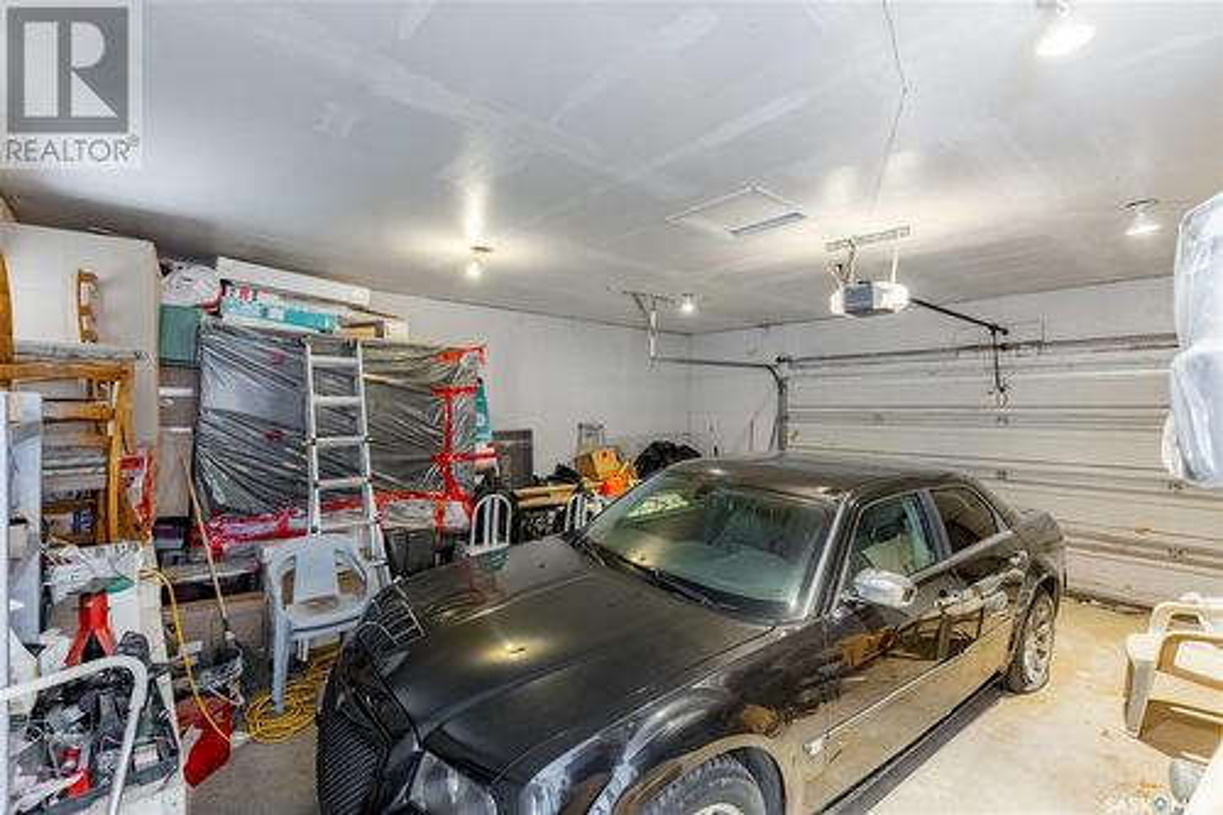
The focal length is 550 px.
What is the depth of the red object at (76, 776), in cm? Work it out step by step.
Edge pixels: (76, 747), (76, 797)
Physical span ≈ 11.1 cm
Span in the image = 797 - 747 = 50 px
Distance from the camera = focal length * physical span / span in the image = 550 * 11.1 / 50 = 122.1 cm
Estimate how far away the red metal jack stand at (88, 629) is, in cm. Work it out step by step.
Edge pixels: (90, 592), (90, 661)
Physical span ≈ 18.5 cm
Span in the image = 661 - 592 = 69 px
Distance from the camera = focal length * physical span / span in the image = 550 * 18.5 / 69 = 147.5 cm
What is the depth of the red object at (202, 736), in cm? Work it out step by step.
Edge pixels: (188, 697), (198, 786)
Physical span ≈ 38.8 cm
Span in the image = sqrt((198 - 188)^2 + (786 - 697)^2) = 90 px
Distance from the camera = focal length * physical span / span in the image = 550 * 38.8 / 90 = 237.1 cm
